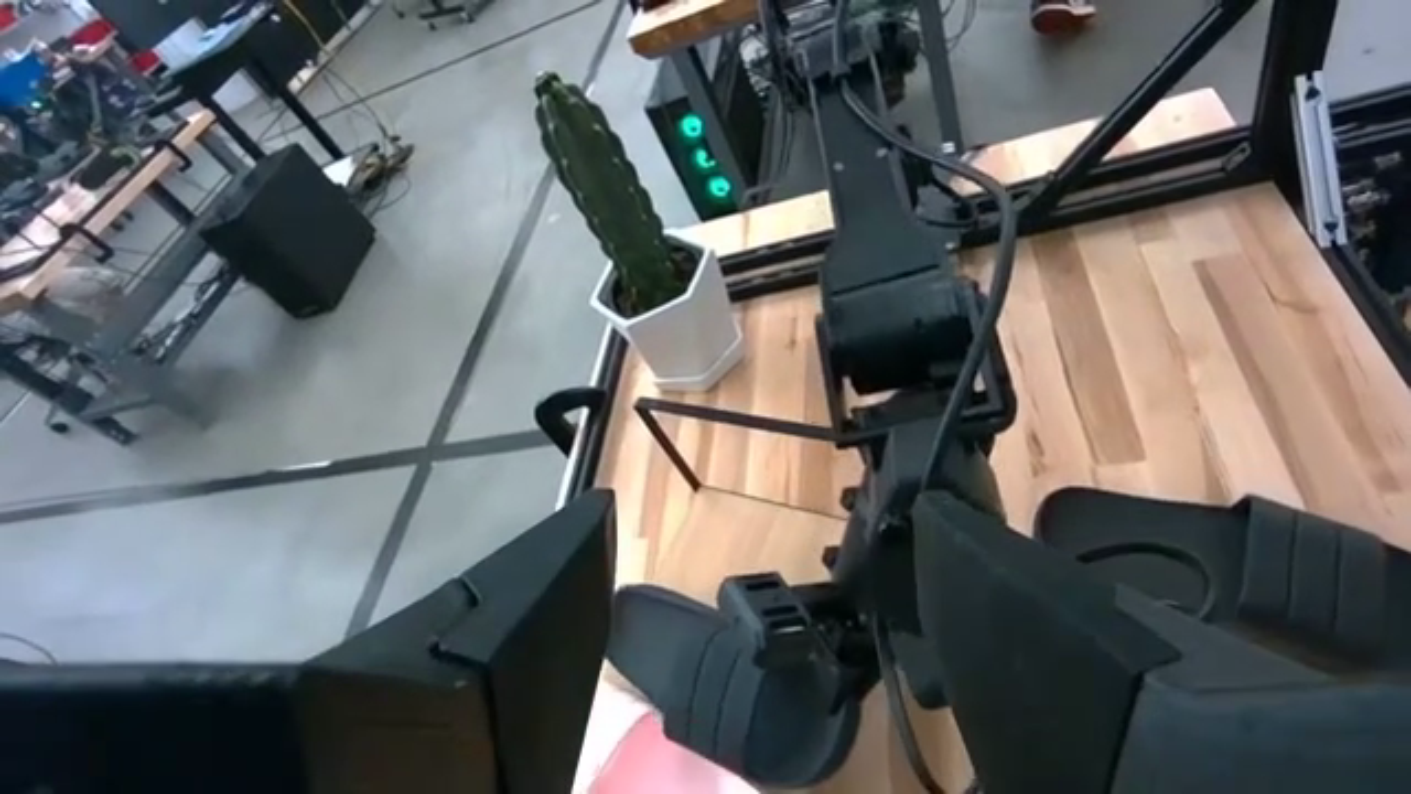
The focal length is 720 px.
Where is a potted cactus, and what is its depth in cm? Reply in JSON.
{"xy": [658, 296], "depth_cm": 77.0}
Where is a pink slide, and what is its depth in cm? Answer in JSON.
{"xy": [633, 762], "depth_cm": 54.4}
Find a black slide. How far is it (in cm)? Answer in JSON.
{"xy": [1262, 565], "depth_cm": 45.3}
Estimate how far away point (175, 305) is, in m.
3.36
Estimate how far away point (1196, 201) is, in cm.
74.0
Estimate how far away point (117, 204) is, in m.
2.88
